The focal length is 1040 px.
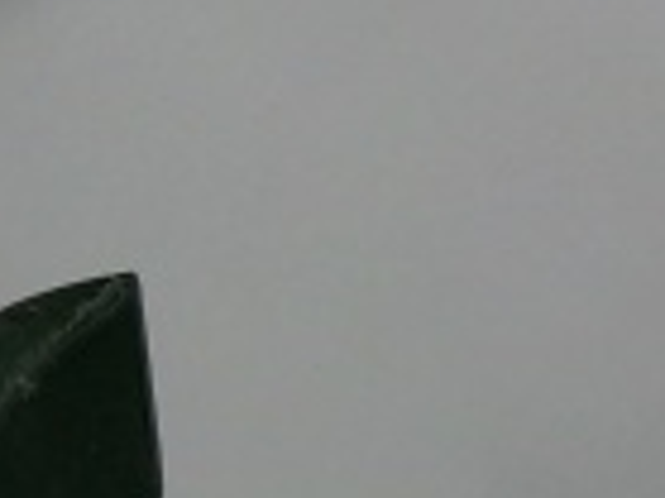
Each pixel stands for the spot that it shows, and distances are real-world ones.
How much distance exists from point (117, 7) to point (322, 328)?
0.20 m

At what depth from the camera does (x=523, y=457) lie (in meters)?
0.24

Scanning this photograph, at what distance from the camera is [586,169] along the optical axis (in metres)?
0.31

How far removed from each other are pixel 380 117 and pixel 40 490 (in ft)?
0.89

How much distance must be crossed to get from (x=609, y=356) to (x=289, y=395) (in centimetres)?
8.0

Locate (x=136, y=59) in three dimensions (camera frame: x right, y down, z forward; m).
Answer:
(-0.068, -0.068, 0.391)

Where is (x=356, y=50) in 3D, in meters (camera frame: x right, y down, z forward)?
(0.010, -0.070, 0.374)

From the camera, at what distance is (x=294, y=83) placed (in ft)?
1.20

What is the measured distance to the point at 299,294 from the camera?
290 millimetres

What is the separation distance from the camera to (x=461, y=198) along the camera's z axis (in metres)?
0.31

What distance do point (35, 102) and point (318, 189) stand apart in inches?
4.66

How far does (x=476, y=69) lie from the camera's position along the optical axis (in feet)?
1.16

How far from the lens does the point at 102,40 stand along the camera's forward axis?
40.6 cm

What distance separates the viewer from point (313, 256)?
0.30 meters

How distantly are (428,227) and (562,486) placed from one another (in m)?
0.10

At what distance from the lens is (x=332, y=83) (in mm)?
362

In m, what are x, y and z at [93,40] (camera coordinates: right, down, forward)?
(-0.085, -0.077, 0.407)

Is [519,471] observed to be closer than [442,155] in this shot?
Yes

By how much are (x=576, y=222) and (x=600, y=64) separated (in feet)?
0.26
